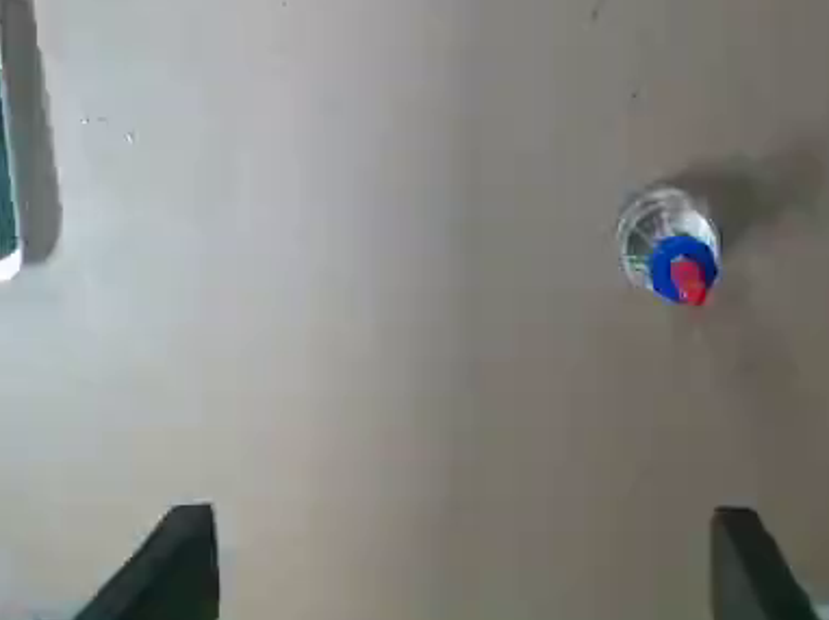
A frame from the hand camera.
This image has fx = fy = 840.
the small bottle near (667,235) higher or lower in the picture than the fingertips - higher
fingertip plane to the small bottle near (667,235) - 307 mm
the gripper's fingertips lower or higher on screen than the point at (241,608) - higher
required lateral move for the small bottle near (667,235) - right
